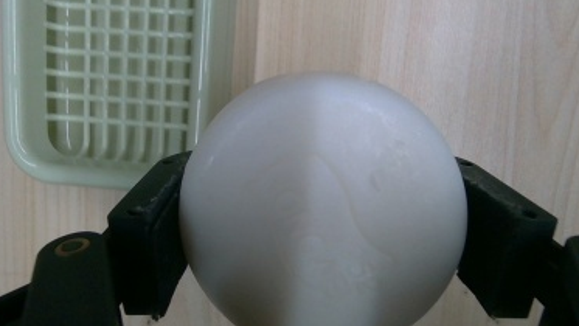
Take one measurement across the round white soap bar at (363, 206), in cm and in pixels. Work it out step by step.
Real size ~ 6.2 cm
Edges: (180, 206), (464, 206)
Size in pixels = 464 - 180 = 284 px
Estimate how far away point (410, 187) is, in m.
0.067
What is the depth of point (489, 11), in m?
0.152
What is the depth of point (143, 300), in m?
0.070
